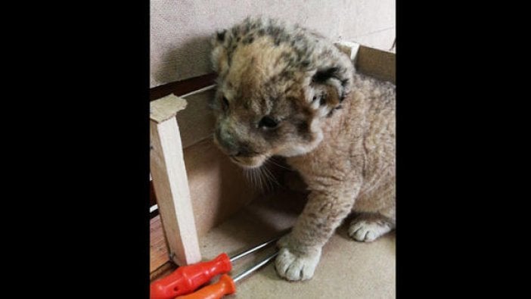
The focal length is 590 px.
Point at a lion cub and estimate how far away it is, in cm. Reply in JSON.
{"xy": [307, 129], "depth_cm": 59.6}
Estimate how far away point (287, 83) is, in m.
0.559
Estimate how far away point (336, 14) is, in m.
0.757
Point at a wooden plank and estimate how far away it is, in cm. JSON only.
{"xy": [173, 191], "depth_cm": 57.9}
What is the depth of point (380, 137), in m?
0.661
